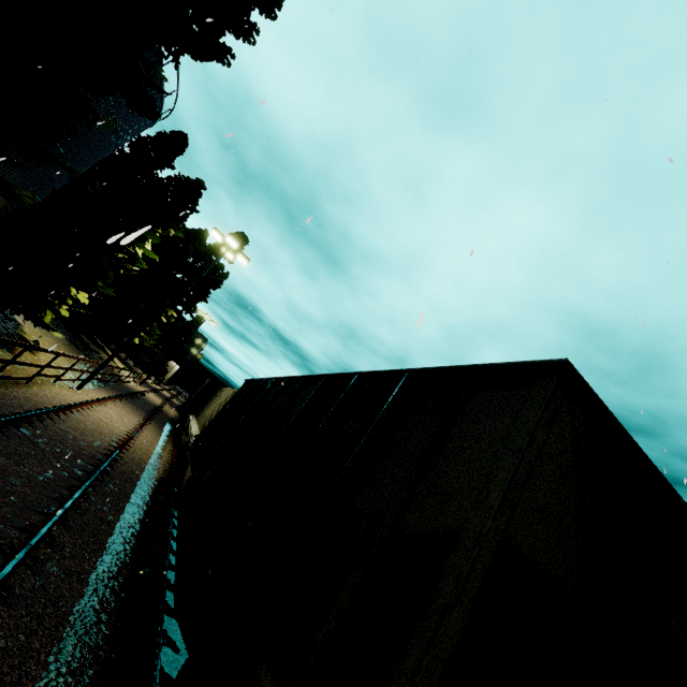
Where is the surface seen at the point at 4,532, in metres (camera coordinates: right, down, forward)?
(-4.53, 2.53, 4.59)

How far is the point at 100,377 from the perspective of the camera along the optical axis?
71.6ft

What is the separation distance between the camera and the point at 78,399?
13484mm

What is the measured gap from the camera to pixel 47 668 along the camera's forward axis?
3.53 meters

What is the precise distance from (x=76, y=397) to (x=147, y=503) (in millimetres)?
7417

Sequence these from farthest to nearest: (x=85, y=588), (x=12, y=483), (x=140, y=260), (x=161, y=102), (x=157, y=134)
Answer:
(x=157, y=134) → (x=161, y=102) → (x=140, y=260) → (x=12, y=483) → (x=85, y=588)

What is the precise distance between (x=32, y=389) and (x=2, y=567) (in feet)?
32.2

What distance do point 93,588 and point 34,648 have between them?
1.50 meters

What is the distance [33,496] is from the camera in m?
5.78

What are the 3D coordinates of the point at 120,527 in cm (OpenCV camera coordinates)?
(-460, 381, 710)

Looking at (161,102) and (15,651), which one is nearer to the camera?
(15,651)

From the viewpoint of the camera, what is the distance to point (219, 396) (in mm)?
19438

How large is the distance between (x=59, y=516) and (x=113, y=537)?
1.62 meters

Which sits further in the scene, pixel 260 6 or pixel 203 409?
pixel 203 409

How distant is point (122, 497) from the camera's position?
8453 mm

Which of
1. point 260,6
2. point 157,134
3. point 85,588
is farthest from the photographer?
point 157,134

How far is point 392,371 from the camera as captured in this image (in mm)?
3834

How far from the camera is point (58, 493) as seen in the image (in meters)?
6.39

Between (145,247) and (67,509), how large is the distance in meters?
12.5

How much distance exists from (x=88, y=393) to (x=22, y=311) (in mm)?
5457

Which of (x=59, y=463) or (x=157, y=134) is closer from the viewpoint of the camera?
(x=59, y=463)

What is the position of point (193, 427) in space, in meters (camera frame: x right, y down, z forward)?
(-7.21, 4.06, 16.55)

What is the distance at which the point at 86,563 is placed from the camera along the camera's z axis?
5.35 m
